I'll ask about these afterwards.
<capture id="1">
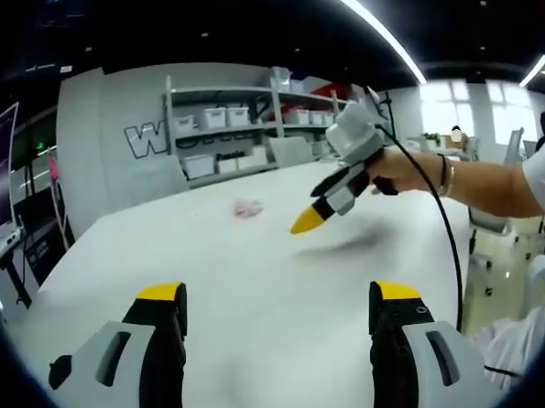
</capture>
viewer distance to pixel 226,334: 13.3 cm
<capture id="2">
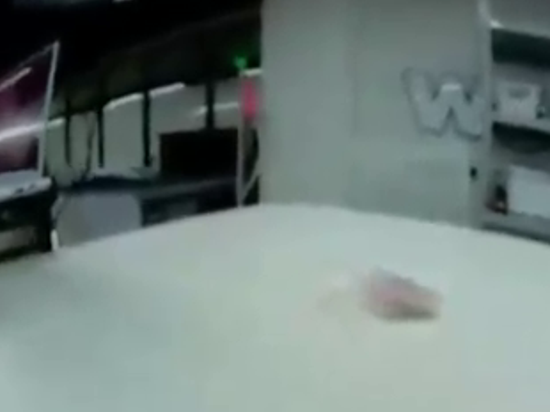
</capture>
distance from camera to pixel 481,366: 22.2 cm
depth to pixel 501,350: 24.6 cm
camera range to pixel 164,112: 313.0 cm
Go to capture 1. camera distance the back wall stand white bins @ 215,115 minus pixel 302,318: 149.4 cm
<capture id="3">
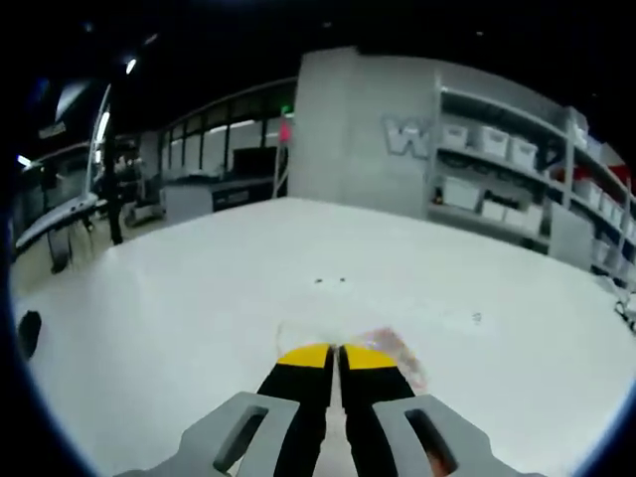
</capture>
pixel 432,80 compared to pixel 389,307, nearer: pixel 389,307
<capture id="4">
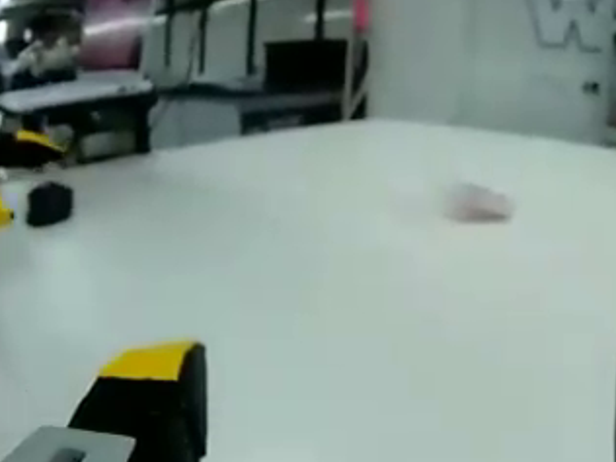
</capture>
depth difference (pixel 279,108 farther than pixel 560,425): 179.3 cm
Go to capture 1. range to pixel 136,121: 160.8 cm
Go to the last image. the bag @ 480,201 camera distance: 38.0 cm
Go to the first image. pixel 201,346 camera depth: 11.9 cm
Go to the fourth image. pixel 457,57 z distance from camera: 200.9 cm
